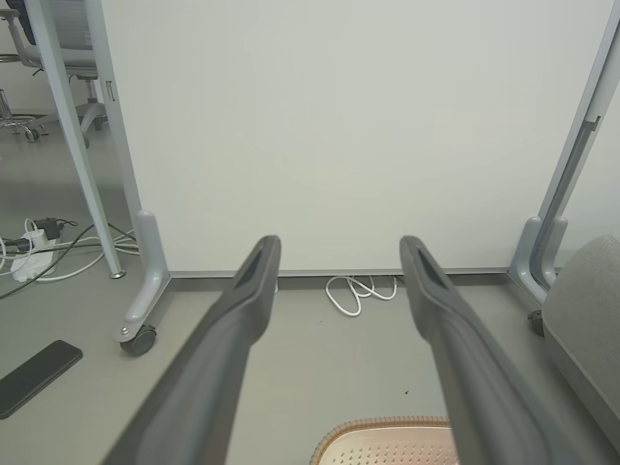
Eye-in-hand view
the surface at column 320, row 134 camera range: 64.7 centimetres
camera range to the surface at column 105, row 241: 88.6 centimetres
which farther the surface at column 139, row 227 vs the surface at column 35, row 92: The surface at column 35, row 92
